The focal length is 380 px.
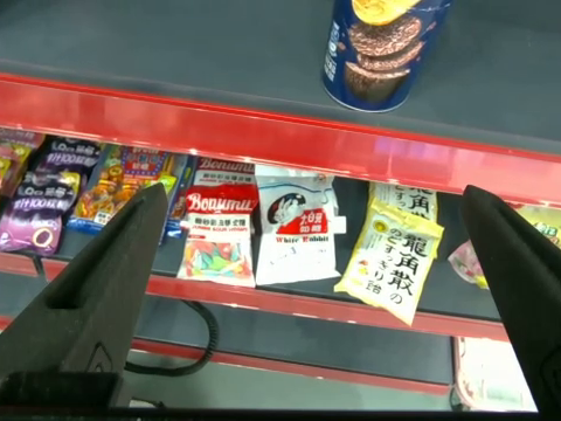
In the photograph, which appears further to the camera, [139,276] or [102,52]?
[102,52]

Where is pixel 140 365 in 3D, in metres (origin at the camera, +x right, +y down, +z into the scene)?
(-0.347, 0.388, 0.970)

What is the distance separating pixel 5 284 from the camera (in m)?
1.00

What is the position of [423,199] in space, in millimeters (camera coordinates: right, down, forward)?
(268, -20, 718)

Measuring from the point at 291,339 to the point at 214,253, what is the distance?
41.9 centimetres

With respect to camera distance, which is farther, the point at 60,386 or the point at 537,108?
the point at 537,108

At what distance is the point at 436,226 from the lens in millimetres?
695

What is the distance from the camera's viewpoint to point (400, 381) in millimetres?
936

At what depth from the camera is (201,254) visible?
0.65m

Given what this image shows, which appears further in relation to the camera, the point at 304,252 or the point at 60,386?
the point at 304,252

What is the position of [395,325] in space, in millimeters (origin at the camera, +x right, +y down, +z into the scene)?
(193, 192, 642)

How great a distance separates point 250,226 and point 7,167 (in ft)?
1.45

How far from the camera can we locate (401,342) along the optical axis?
97.2 centimetres

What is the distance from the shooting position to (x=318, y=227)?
658 mm

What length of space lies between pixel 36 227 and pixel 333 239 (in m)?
0.50

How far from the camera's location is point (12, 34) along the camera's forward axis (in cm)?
29.3

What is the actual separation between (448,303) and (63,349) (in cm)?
68.9

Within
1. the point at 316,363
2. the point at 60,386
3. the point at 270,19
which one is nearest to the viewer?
the point at 60,386

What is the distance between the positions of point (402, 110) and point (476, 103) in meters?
0.06

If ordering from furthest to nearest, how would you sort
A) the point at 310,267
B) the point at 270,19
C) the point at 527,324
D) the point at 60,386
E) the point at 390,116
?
the point at 310,267
the point at 270,19
the point at 390,116
the point at 527,324
the point at 60,386

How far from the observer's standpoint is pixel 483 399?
0.92 metres

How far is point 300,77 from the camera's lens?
286 mm

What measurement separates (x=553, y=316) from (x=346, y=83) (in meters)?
0.20
